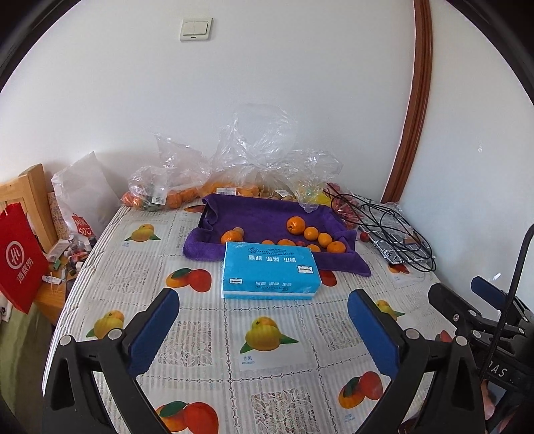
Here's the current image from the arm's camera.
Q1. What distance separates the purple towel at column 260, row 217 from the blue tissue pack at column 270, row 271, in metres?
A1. 0.245

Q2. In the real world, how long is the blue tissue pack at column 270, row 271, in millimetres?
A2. 154

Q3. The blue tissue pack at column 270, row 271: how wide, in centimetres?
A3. 9.3

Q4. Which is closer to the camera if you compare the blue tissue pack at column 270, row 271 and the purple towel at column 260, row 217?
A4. blue tissue pack

